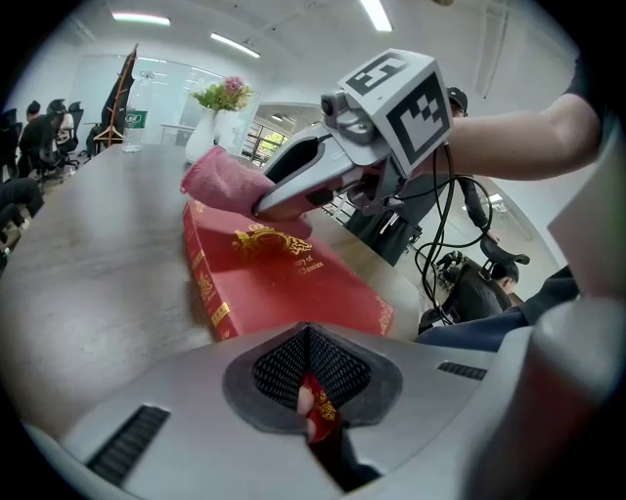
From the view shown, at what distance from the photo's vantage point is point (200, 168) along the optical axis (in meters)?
0.086

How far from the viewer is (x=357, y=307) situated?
15.4 centimetres

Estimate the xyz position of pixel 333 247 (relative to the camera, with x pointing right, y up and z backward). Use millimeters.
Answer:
(60, 6, -373)

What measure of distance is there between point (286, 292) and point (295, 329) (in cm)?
4.1

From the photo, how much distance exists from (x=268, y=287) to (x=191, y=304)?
0.083m

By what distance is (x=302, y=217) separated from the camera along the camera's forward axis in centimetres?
16.6

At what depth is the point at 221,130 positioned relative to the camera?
11.729ft

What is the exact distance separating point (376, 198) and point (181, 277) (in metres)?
0.220

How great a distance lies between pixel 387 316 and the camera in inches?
6.21

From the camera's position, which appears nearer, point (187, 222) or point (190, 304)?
point (190, 304)

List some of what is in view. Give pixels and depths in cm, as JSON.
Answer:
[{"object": "book", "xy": [285, 284], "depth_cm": 14.0}]

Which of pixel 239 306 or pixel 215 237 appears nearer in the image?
pixel 239 306

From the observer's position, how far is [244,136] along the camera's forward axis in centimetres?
379.2

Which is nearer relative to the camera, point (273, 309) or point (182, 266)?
point (273, 309)

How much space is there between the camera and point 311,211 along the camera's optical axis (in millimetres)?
525

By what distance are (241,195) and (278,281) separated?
0.279ft

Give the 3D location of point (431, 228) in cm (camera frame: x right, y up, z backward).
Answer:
(332.3, 59.9, -331.6)

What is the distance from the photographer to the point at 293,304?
0.412ft
